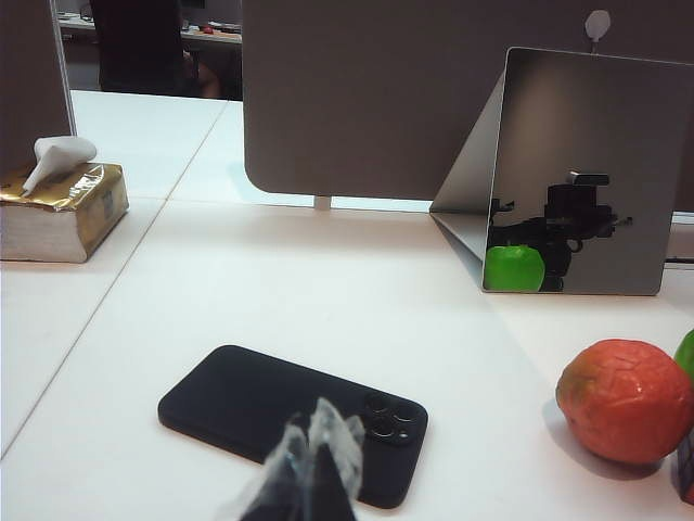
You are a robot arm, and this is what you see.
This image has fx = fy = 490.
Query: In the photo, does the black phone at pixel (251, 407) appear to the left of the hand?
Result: yes
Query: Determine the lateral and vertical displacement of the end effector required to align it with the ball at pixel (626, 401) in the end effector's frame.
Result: right: 16.1 cm, down: 12.6 cm
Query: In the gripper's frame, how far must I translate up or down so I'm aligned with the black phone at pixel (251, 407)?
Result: down: 15.3 cm
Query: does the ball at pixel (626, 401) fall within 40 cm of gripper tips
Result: yes
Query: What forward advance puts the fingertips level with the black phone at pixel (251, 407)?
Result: approximately 16.4 cm
